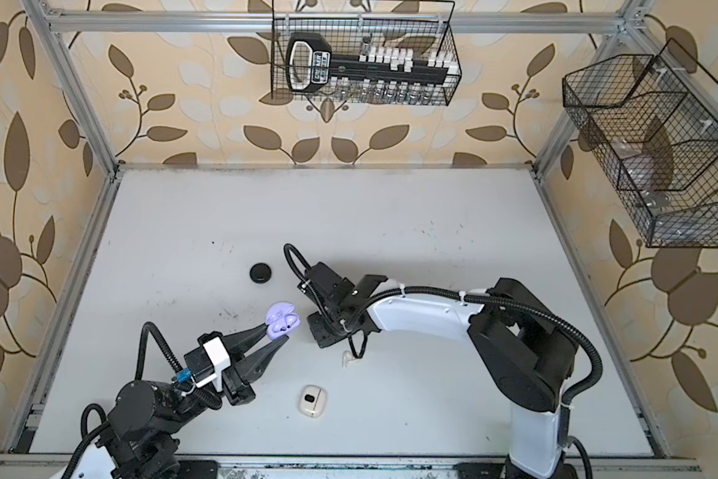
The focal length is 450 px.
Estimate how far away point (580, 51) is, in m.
0.998
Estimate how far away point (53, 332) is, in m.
0.985
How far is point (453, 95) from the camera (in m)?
0.881
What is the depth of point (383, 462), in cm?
78.0
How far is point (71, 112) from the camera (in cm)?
108.5
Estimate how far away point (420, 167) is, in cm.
124.3
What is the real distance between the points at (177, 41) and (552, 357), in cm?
90.5
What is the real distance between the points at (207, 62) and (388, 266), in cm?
61.5
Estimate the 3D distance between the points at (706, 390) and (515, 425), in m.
0.441
